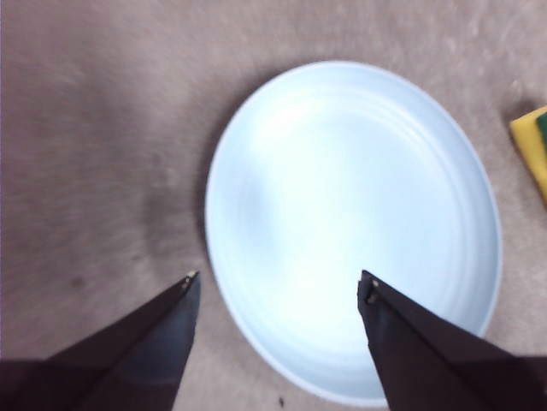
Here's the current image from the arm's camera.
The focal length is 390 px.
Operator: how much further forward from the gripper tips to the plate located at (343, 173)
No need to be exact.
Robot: 14 cm
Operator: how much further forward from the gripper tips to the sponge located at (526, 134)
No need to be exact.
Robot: 21 cm
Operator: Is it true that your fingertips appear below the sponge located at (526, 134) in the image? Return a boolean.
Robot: true
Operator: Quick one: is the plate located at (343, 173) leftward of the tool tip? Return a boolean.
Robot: false
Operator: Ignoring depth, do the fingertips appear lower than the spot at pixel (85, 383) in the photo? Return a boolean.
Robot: false
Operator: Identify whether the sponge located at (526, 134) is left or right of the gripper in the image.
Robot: right
